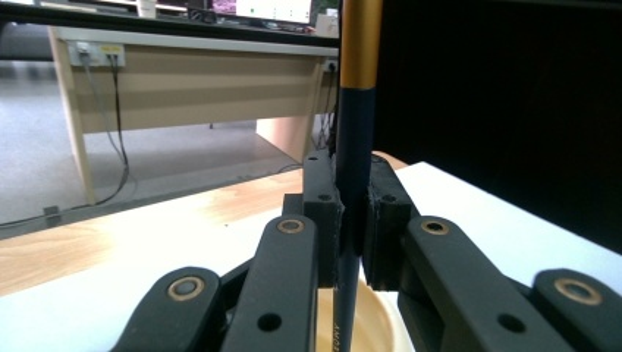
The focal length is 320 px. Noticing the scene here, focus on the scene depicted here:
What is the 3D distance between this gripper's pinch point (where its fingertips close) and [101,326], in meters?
0.22

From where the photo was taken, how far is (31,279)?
0.27 m

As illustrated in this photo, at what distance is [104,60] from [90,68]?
58 mm

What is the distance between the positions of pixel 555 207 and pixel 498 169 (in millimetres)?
192

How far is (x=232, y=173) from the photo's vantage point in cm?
183.0

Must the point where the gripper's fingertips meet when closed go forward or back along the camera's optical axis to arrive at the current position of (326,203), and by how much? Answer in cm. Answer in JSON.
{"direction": "back", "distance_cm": 3.1}

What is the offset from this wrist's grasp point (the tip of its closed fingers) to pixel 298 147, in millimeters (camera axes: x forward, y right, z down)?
(1927, -90, -185)

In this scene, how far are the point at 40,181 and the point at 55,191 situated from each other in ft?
0.45

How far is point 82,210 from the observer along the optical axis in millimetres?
1404

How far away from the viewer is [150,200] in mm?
1511

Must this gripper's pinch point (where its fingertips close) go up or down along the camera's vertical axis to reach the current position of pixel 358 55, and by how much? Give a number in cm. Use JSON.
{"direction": "up", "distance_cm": 3.1}

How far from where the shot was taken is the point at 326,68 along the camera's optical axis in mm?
1793

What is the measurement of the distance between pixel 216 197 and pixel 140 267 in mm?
160

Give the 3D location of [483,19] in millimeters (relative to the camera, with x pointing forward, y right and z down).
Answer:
(1005, 548, -498)

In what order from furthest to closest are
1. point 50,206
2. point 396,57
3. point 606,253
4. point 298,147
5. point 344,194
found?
point 298,147, point 50,206, point 396,57, point 606,253, point 344,194

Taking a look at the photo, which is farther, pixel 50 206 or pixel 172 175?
pixel 172 175

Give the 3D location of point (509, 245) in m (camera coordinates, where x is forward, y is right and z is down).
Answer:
(0.389, 0.244, 0.086)

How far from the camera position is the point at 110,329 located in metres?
0.23

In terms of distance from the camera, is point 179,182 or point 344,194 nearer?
point 344,194

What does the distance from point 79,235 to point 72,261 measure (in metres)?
0.04

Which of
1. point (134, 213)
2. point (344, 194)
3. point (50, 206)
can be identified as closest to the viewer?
point (344, 194)

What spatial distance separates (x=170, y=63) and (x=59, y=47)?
14.60 inches

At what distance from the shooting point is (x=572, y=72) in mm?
858

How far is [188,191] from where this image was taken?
5.304 feet

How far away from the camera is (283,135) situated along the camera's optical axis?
84.01 inches

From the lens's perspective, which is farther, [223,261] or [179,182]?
[179,182]

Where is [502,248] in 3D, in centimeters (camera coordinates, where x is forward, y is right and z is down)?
(38.1, 23.0, 8.7)
